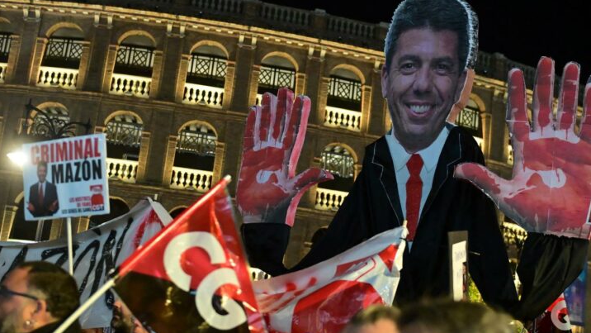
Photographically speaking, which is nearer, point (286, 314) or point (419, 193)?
point (286, 314)

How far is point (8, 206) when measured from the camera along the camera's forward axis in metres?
25.4

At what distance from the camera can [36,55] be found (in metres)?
26.7

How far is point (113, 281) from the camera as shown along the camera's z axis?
335cm

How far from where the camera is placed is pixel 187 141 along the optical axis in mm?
26845

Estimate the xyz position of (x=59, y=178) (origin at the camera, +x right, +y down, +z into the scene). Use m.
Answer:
(-2.00, 0.10, 6.73)

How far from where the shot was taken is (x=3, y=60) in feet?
88.4

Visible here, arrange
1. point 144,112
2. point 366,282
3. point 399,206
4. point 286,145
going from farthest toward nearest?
point 144,112
point 286,145
point 399,206
point 366,282

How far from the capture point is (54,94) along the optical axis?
86.4 feet

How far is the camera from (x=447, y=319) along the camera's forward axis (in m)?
2.12

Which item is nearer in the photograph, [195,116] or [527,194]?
[527,194]

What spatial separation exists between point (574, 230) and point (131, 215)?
430 centimetres

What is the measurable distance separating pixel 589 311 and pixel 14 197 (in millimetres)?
20389

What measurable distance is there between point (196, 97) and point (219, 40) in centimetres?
213

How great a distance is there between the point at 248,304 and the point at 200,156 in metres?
23.2

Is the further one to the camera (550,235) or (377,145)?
(377,145)

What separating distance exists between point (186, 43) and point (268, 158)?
21112mm

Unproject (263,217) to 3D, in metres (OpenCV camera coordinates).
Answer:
(-0.26, 0.41, 6.42)

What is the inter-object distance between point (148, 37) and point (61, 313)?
2497cm

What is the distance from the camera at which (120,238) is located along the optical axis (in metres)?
7.65

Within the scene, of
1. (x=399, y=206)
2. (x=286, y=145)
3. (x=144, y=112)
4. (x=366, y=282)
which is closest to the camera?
(x=366, y=282)

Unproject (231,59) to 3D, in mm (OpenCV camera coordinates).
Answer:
(-2178, -3631, 27090)

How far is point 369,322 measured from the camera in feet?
8.75
